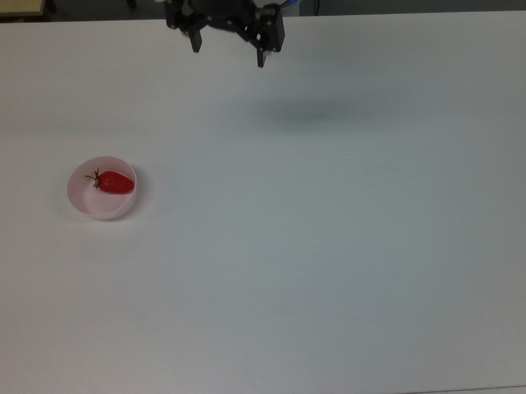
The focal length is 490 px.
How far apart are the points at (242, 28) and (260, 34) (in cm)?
4.3
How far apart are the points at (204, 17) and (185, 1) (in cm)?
3.2
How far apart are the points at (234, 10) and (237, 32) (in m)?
0.051
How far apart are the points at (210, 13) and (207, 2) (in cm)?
1.7
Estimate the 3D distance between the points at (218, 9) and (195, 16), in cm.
8.6
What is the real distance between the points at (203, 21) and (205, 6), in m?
0.052
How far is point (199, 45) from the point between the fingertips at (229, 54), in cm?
4.4
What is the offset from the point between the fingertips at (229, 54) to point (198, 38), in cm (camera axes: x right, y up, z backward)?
-4.1, 1.9, 1.2
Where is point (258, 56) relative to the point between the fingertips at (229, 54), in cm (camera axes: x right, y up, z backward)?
4.2, -1.1, 2.8
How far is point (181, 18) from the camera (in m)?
0.635
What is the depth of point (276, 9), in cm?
58.9
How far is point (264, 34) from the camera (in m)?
0.637
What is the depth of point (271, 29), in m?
0.596
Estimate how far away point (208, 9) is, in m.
0.551
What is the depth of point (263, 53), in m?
0.652
